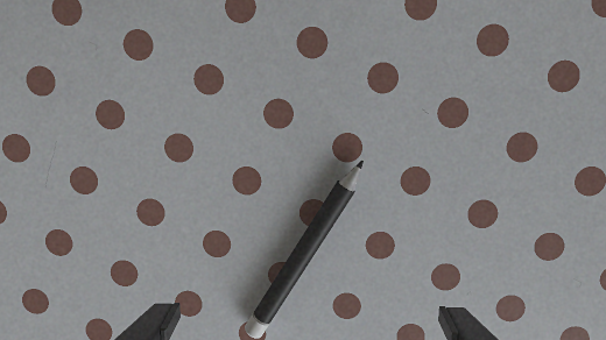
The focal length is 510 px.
Need depth of the pen at 303,253 from the camera. (in centimetres)
The pen at 303,253 sits about 20.3 cm away.
What distance is point 429,233 from the camera at? (in centimetres)
Around 20.6 cm.
Check: point 175,13 nearer than 30 cm to camera?
Yes
At what distance from the camera does point 365,310 appear? (in centimetres)
About 21.5 cm from the camera.
What's the camera's distance to point 259,188? (in centimetres)
I'd say 20.7 cm.
In this picture, how far from the camera is point 94,287? (in centimetres)
I'd estimate 22.1 cm.
How far does the camera sit from point 46,143? (in centimetres)
Estimated at 20.9 cm.
